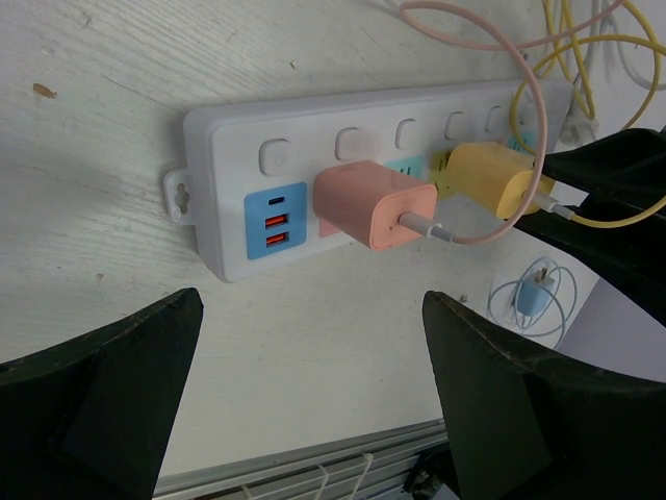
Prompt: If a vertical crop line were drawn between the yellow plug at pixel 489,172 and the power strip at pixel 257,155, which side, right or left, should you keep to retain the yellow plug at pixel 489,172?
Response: Right.

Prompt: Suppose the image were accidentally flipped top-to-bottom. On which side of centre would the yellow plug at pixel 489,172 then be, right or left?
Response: Right.

